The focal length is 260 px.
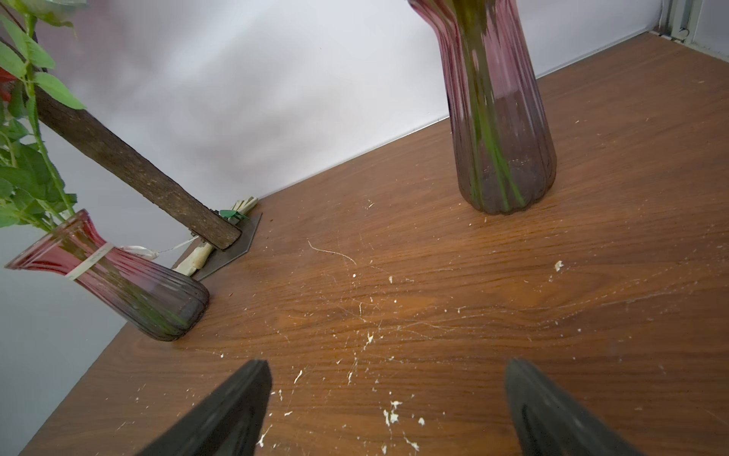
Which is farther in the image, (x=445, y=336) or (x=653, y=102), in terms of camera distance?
(x=653, y=102)

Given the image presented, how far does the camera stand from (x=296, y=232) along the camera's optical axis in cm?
51.2

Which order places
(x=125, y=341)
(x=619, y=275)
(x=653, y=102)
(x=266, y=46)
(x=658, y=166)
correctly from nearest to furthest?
(x=619, y=275) < (x=658, y=166) < (x=653, y=102) < (x=266, y=46) < (x=125, y=341)

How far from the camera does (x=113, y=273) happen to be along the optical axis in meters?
0.387

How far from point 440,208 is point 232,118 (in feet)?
1.861

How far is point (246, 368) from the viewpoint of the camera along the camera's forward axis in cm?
8.3

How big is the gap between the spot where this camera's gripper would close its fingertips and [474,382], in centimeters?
14.0

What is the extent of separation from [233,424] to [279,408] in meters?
0.234

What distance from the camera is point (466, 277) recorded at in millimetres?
262

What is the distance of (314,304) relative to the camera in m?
0.345

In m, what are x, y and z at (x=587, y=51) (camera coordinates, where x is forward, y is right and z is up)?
(0.433, 0.360, 0.283)

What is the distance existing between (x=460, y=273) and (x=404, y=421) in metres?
0.136

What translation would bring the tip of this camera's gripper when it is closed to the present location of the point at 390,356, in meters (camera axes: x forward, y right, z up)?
(0.151, 0.010, -0.063)

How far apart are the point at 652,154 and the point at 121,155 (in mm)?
764

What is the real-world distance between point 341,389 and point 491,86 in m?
0.288

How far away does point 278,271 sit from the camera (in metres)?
0.449

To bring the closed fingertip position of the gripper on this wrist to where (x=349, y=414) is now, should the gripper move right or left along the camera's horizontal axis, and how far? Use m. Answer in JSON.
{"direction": "left", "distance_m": 0.028}

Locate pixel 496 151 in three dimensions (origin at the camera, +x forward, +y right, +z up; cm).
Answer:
(24.4, 11.5, 7.0)

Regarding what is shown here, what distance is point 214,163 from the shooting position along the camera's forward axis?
72.8 cm

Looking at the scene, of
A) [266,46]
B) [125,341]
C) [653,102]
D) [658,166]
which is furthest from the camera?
[125,341]

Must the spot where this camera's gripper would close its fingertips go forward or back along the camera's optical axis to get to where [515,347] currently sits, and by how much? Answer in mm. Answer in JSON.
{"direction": "forward", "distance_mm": 107}

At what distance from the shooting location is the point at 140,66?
581mm

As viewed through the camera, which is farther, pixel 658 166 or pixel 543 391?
pixel 658 166

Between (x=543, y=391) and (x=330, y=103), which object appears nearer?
(x=543, y=391)

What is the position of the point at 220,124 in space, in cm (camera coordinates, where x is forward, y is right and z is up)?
(64.3, -39.1, 24.7)

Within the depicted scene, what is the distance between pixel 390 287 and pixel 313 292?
125 mm

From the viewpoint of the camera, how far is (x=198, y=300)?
47.4cm
